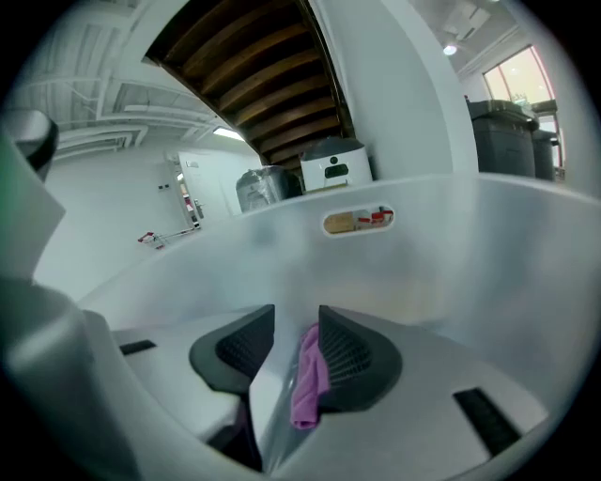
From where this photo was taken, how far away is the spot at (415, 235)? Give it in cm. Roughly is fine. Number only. 13
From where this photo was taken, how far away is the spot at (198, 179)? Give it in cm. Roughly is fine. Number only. 212
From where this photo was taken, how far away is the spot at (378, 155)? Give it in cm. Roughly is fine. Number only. 87
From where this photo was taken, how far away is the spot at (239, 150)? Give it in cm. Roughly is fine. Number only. 335
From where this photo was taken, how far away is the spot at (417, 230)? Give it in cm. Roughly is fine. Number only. 13
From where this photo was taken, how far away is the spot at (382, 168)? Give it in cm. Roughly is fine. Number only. 86
